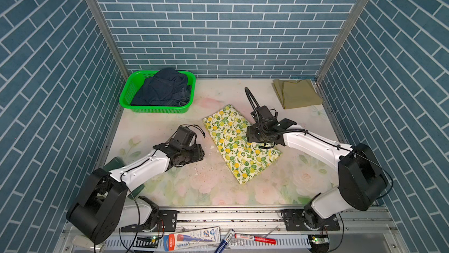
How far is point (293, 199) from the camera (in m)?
0.806
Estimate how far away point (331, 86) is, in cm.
115.8
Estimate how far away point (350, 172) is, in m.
0.440
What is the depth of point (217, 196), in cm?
81.4
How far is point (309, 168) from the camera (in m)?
0.894
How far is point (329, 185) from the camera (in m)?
0.846
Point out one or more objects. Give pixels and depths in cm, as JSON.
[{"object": "olive green skirt", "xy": [300, 93], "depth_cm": 115.4}, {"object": "dark navy skirt", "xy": [169, 87], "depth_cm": 110.9}, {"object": "green plastic basket", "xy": [133, 80], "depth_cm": 113.0}, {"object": "red blue toothpaste box", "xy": [207, 236], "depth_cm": 70.8}]
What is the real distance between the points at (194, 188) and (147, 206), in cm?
24.4
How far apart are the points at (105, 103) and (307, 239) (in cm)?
106.6
